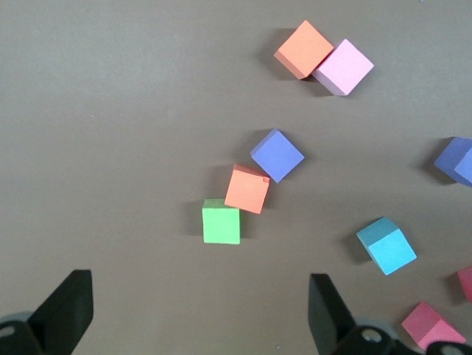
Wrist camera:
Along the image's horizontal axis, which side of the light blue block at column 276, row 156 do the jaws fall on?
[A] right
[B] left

B

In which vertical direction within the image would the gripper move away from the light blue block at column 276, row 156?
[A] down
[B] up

A

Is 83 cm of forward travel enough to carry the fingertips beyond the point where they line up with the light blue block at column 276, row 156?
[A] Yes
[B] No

A

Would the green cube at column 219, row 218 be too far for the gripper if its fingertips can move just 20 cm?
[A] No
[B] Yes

B

